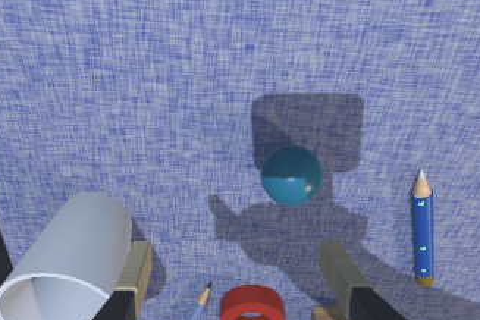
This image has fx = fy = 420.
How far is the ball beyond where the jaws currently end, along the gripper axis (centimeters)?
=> 10.1
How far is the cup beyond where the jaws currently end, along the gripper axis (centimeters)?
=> 8.7
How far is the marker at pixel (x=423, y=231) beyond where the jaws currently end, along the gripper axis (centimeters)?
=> 13.9
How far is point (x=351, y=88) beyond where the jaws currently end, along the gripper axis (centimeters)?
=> 11.9
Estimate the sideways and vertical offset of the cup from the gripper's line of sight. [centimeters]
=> left 8.9, down 4.3
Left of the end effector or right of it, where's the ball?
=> right
